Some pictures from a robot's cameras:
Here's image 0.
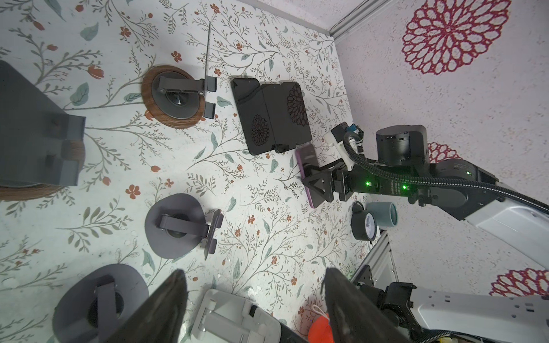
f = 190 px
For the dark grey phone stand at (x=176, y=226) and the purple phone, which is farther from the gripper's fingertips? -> the purple phone
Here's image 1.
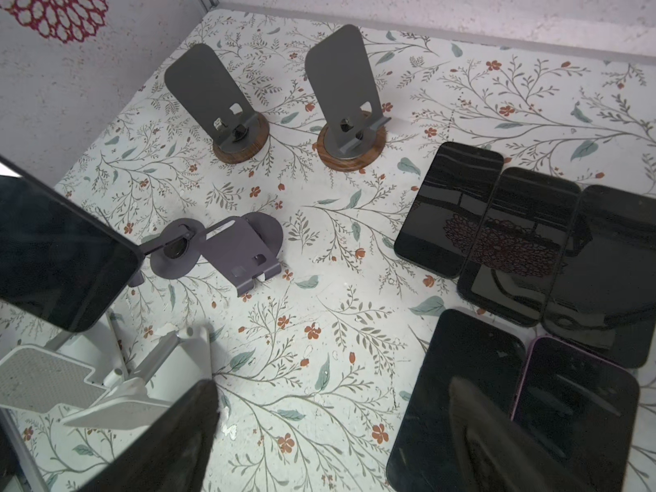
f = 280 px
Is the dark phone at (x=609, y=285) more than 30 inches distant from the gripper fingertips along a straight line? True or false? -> false
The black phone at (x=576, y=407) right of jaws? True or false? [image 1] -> true
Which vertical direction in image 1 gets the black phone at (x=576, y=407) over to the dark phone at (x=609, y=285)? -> up
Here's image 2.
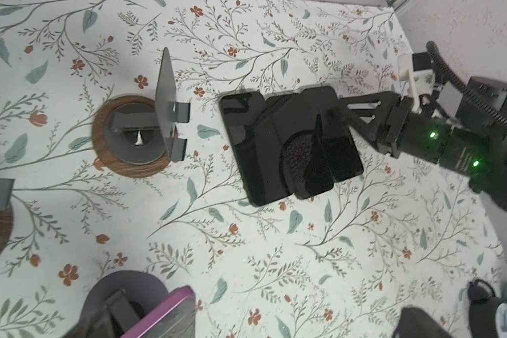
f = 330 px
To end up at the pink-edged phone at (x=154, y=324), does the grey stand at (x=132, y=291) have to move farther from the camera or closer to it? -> closer
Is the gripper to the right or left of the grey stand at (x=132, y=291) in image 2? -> right
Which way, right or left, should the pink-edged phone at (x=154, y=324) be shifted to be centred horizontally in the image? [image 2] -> right
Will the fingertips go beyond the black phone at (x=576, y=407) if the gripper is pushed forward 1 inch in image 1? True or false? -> false
